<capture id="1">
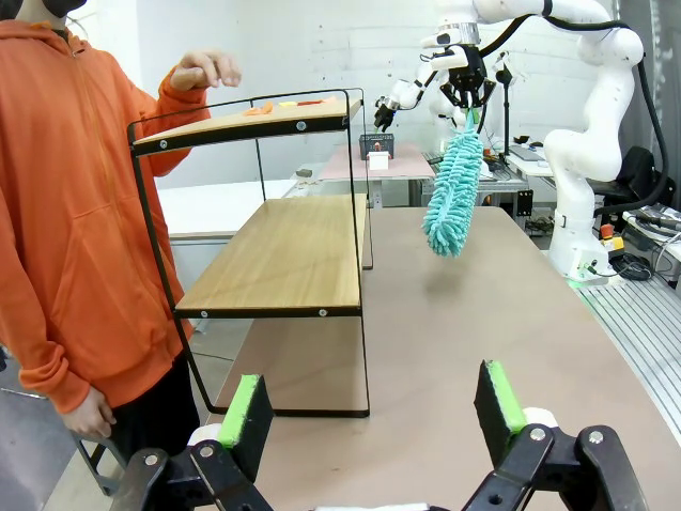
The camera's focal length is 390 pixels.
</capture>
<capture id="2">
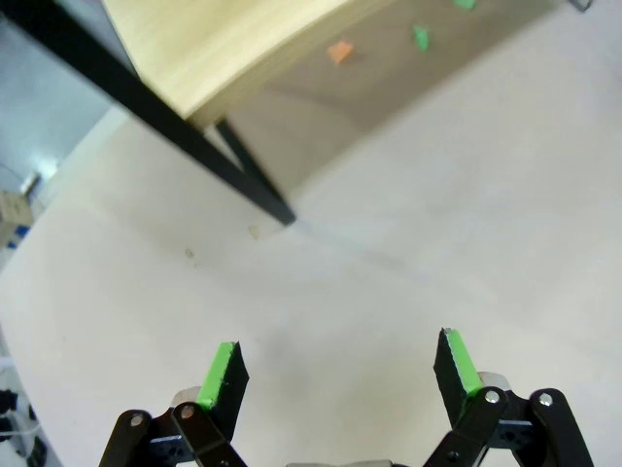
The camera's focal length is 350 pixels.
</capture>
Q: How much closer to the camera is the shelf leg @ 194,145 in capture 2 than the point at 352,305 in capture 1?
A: 0.241 m
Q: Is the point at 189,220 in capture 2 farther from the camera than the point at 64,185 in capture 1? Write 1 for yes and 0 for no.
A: 0
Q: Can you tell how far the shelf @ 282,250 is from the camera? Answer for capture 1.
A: 0.508 m
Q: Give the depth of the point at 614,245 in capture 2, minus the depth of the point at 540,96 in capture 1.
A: -3.029 m
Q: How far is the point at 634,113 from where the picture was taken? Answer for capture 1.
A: 2.934 m
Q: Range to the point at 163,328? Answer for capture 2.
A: 0.281 m
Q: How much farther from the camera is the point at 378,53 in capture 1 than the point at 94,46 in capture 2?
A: 3.183 m
